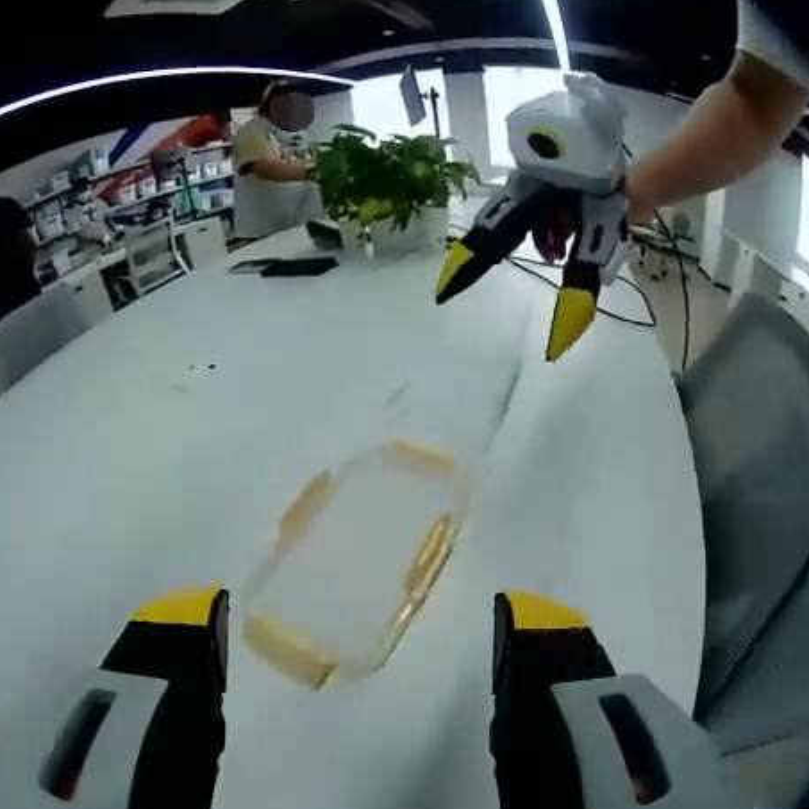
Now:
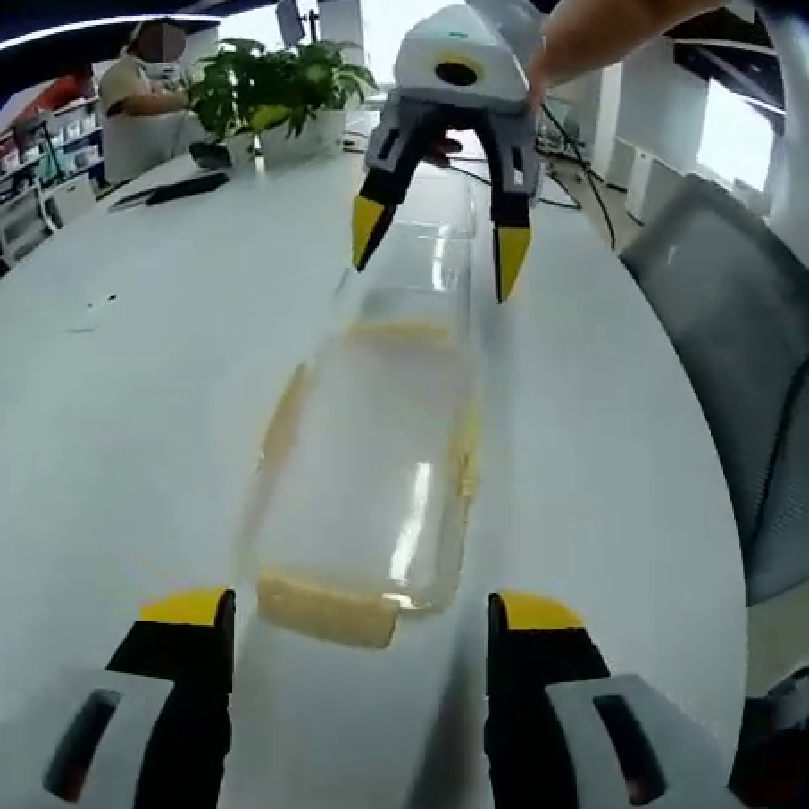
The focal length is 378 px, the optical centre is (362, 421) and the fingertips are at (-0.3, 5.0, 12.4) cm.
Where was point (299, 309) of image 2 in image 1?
[351, 417]
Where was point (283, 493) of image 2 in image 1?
[281, 573]
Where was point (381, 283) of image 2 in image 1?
[425, 402]
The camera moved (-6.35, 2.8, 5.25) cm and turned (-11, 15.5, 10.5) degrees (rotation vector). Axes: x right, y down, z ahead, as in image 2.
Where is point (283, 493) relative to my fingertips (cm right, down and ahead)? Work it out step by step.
In image 1: (281, 573)
Lens distortion: small
Without the rotation = (281, 573) rotated by (11, -15.5, -10.5) degrees = (199, 525)
Shift in x = 199 − 283 = -84 px
Pixels from centre = 199 − 362 = -163 px
Depth = (focal length × move right − pixels from centre × move ahead) / shift = (378 × (-6.35) − (-163) × 5.25) / (-84) = (-2400.3 − (-855.75)) / (-84) = -1544.55 / (-84) = 18.4 cm
Right of the camera = (x − centre x) × depth / focal length = (283 − 362) × 18.4 / 378 = -3.8 cm
Down from the camera = (y − centre y) × depth / focal length = (493 − 421) × 18.4 / 378 = 3.5 cm
From the fingertips = (right, down, depth) − fingertips = (-3.8, 3.5, 18.4) − (-0.3, 5.0, 12.4) = (-3.5, -1.5, 6.0) cm
Is that point where the fingertips would close? no
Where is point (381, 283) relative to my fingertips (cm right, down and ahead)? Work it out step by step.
In image 1: (425, 402)
Lens distortion: small
Without the rotation = (425, 402) rotated by (11, -15.5, -10.5) degrees = (311, 326)
Shift in x = 311 − 381 = -70 px
Pixels from centre = 311 − 362 = -51 px
Depth = (focal length × move right − pixels from centre × move ahead) / shift = (378 × (-6.35) − (-51) × 5.25) / (-70) = (-2400.3 − (-267.75)) / (-70) = -2132.55 / (-70) = 30.5 cm
Right of the camera ≈ 1.6 cm
Down from the camera ≈ -11.7 cm
From the fingertips = (right, down, depth) − fingertips = (1.6, -11.7, 30.5) − (-0.3, 5.0, 12.4) = (1.9, -16.7, 18.1) cm
Is that point where the fingertips would close? no
